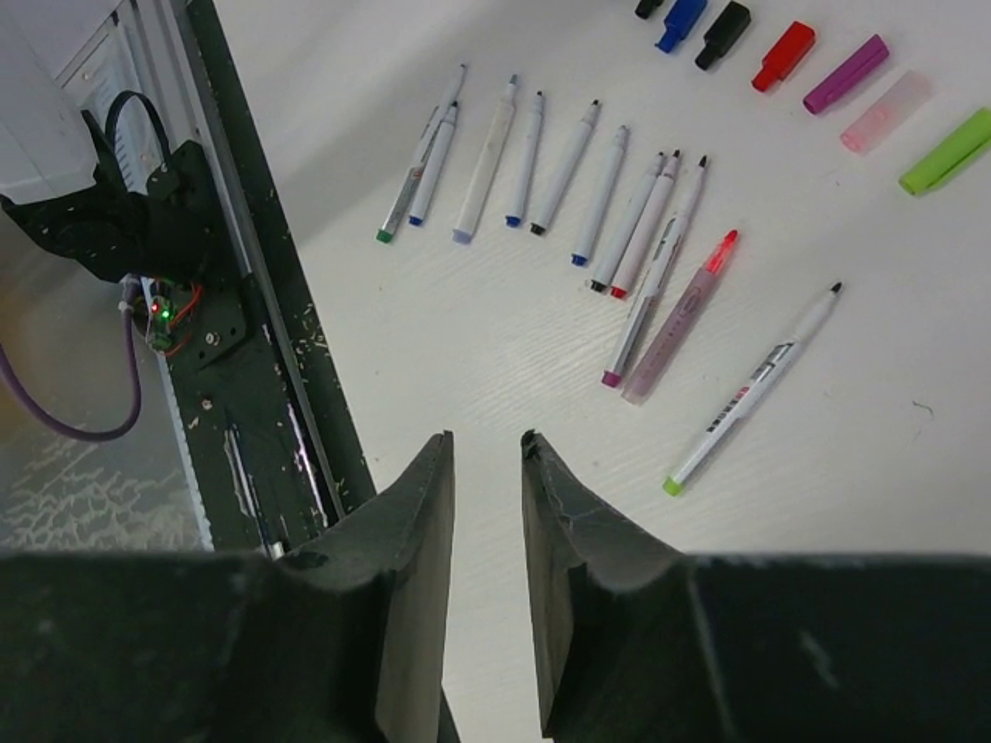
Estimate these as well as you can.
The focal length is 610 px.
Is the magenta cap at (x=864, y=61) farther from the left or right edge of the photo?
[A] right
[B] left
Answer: B
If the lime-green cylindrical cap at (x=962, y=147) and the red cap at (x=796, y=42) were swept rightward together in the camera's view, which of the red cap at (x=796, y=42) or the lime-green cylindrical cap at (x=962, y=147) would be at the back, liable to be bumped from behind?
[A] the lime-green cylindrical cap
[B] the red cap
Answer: B
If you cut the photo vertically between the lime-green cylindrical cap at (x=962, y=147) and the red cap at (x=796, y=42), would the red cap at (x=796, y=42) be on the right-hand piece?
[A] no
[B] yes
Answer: A
